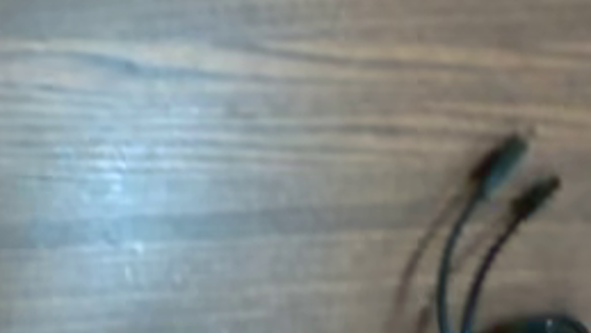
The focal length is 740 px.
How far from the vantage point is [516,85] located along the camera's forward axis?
371mm

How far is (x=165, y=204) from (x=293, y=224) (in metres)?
0.06

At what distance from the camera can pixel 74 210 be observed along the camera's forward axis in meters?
0.28

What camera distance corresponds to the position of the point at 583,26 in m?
0.39

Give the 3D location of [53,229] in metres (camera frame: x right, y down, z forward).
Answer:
(-0.094, 0.024, 0.278)

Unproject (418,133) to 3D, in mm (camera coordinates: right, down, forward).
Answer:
(55, -15, 347)

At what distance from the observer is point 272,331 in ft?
1.01

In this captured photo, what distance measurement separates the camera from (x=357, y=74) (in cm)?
33.9

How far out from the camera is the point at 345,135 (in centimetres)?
33.2

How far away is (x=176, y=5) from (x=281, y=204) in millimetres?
95

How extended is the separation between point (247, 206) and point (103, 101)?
0.07 metres

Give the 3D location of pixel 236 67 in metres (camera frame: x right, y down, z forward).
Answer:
(-0.026, -0.043, 0.316)

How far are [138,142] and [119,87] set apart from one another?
0.077ft

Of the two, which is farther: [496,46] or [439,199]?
[496,46]

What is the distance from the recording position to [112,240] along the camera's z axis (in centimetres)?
28.6

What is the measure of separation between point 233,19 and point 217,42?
13 mm

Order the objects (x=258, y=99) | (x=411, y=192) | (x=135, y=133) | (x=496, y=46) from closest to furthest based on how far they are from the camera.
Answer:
1. (x=135, y=133)
2. (x=258, y=99)
3. (x=411, y=192)
4. (x=496, y=46)

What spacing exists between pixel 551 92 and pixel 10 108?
0.26 metres

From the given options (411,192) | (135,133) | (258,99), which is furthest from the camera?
(411,192)

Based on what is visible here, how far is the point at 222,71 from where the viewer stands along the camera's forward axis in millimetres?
314

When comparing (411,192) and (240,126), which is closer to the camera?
(240,126)

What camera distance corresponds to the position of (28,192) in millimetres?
276

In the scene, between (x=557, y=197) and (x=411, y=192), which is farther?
(x=557, y=197)
